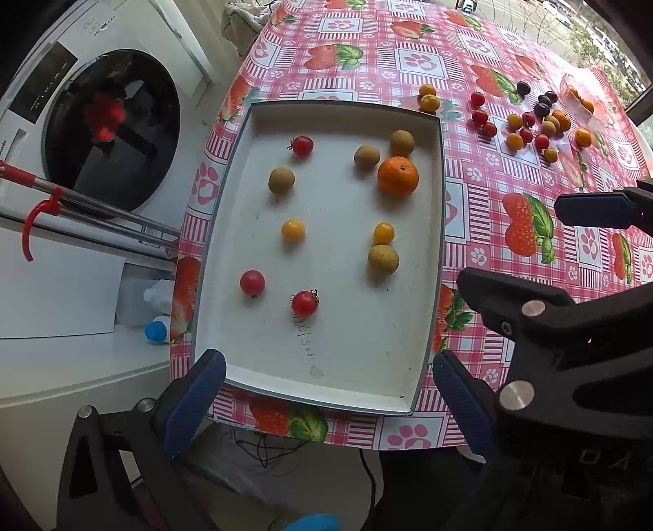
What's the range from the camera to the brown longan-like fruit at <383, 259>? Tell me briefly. Roughly 22.0 centimeters.
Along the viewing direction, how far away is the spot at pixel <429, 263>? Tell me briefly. About 22.9 centimeters.
